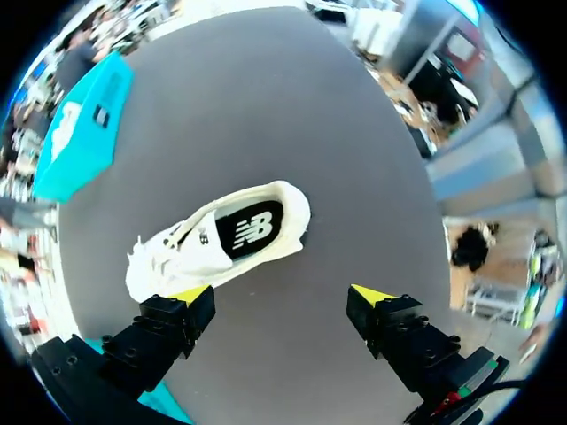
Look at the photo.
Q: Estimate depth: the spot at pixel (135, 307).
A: 9.3in.
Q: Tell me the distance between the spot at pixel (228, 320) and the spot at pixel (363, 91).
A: 20.2in.
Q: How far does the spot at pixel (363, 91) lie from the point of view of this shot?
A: 12.5in.
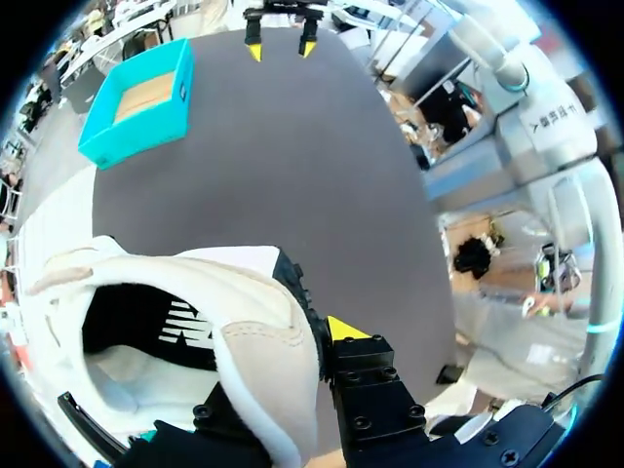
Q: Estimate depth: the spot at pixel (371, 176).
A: 20.1in.
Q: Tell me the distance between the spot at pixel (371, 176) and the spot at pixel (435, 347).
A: 21.7in.
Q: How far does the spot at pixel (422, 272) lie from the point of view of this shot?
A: 19.9in.
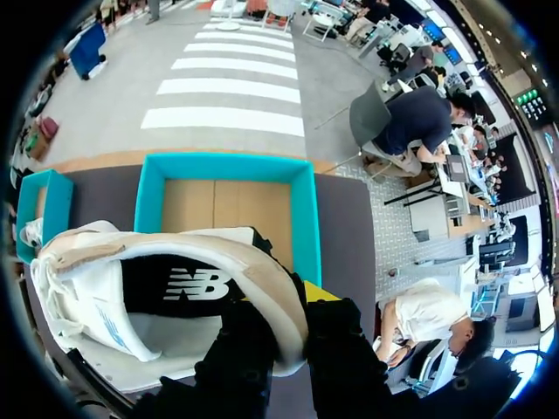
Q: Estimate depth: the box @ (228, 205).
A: 17.9in.
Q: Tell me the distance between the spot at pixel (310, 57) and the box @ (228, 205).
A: 107.7in.
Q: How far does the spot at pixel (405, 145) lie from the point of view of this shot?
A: 41.5in.
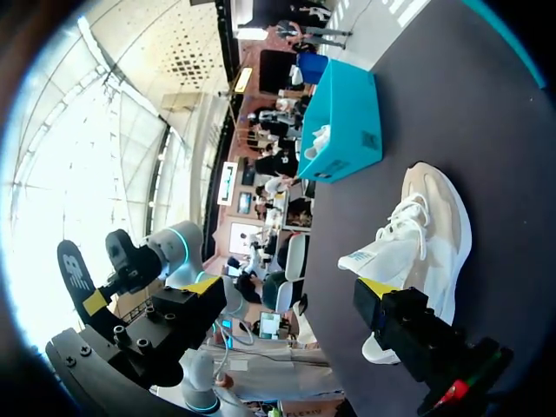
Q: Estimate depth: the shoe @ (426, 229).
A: 6.8in.
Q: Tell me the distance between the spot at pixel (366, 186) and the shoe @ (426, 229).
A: 11.9in.
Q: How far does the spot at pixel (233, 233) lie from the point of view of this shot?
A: 261.7in.
